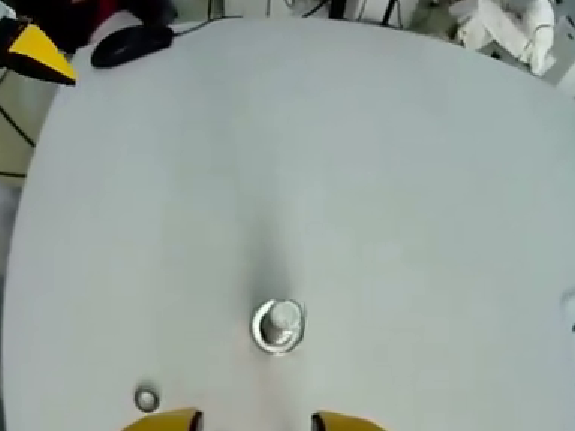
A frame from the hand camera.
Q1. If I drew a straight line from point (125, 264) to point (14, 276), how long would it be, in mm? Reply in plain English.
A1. The distance from point (125, 264) to point (14, 276) is 117 mm.

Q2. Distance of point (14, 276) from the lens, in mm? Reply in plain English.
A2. The distance from the camera to point (14, 276) is 199 mm.

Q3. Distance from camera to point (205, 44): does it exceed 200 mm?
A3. yes

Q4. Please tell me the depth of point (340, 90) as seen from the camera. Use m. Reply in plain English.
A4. Along the camera's viewing axis, point (340, 90) is 0.331 m out.

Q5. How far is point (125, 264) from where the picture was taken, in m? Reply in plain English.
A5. From the viewpoint of this photo, point (125, 264) is 0.217 m away.

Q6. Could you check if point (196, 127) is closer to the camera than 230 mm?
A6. no

